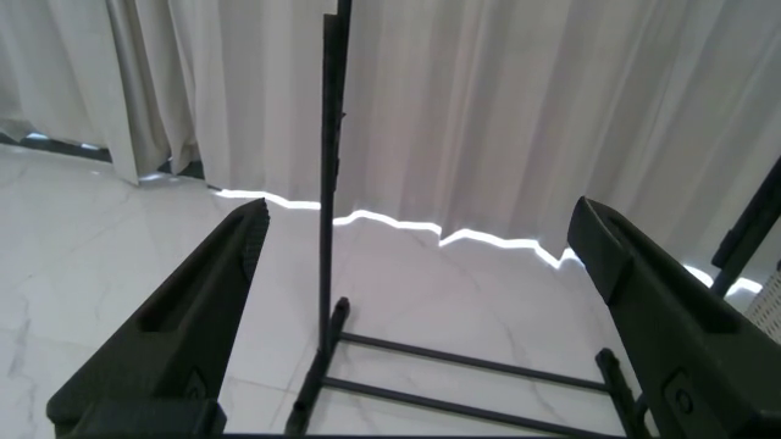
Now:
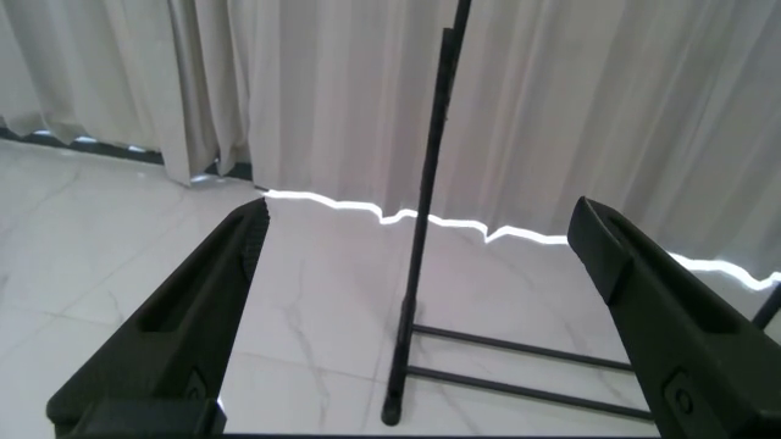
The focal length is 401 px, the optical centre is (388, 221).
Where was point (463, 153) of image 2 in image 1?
[416, 152]
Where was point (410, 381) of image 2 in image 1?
[326, 393]
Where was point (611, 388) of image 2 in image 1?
[545, 403]
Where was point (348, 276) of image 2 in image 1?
[284, 279]
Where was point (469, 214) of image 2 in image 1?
[425, 216]
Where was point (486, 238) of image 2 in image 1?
[440, 241]
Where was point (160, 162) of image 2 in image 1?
[109, 160]
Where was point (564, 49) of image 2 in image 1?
[515, 43]
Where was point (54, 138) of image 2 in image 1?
[4, 135]
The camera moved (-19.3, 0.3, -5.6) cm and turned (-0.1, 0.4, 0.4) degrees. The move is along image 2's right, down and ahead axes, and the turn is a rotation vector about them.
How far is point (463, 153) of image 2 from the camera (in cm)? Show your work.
Match in image 1: (416, 152)
Lens distortion: small
With the camera's turn undone = (416, 152) rotated by (0.1, -0.4, -0.4) degrees = (413, 151)
Disparity in x = 413 - 463 = -50 px
Pixels from centre = 413 - 388 = 25 px
Depth = (focal length * move right - pixels from centre * move ahead) / disparity = (401 * (-19.3) - 25 * (-5.6)) / (-50) = (-7739.3 - (-140)) / (-50) = -7599.3 / (-50) = 152.0 cm
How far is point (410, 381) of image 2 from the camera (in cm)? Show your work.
Match in image 1: (326, 393)
Lens distortion: small
With the camera's turn undone = (326, 393) rotated by (0.1, -0.4, -0.4) degrees = (324, 393)
Disparity in x = 324 - 410 = -86 px
Pixels from centre = 324 - 388 = -64 px
Depth = (focal length * move right - pixels from centre * move ahead) / disparity = (401 * (-19.3) - (-64) * (-5.6)) / (-86) = (-7739.3 - 358.4) / (-86) = -8097.7 / (-86) = 94.2 cm
